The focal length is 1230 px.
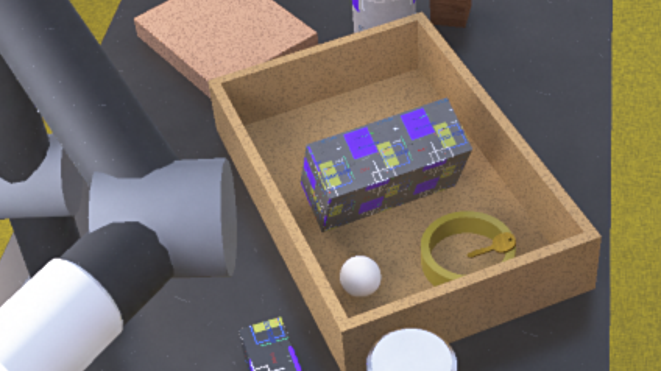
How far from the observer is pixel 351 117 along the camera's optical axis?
139.6cm

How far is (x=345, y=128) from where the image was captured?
4.540 feet

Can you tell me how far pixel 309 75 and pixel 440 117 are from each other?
0.210m

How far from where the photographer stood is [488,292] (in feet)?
3.750

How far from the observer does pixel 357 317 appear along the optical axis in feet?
3.630

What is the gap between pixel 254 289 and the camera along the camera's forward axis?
1.234 meters

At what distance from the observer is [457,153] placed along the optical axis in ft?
4.007

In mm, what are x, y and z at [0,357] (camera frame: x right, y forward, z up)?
(-183, 679, -96)

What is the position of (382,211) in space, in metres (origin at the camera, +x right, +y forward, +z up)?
(0.054, 1.291, -0.027)

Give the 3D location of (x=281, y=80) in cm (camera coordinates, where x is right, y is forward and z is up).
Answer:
(-5.5, 137.5, 11.8)

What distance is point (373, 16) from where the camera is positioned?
141.6 centimetres

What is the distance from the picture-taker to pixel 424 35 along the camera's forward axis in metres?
1.389

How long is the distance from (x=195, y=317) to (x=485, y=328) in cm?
28.1

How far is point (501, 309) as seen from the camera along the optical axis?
1169 millimetres
